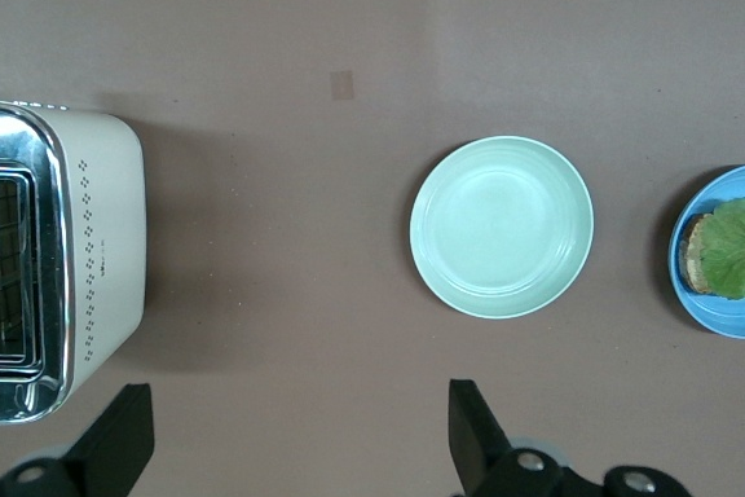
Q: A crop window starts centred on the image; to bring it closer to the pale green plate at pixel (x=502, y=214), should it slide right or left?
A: Right
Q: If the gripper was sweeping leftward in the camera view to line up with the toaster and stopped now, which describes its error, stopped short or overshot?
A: Stopped short
